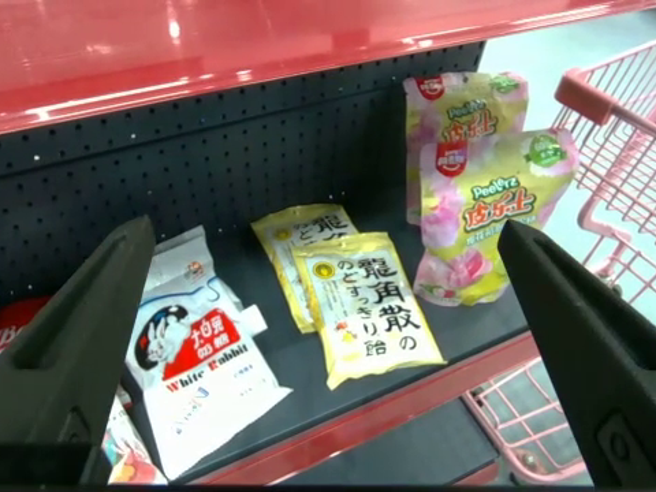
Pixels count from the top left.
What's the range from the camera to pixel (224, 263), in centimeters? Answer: 58.5 cm
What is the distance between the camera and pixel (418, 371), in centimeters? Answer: 50.2 cm
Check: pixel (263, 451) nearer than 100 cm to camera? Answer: Yes
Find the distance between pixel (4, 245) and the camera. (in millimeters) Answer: 478 mm
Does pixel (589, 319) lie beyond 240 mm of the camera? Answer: No
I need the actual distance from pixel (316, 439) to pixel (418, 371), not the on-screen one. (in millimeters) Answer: 135 mm
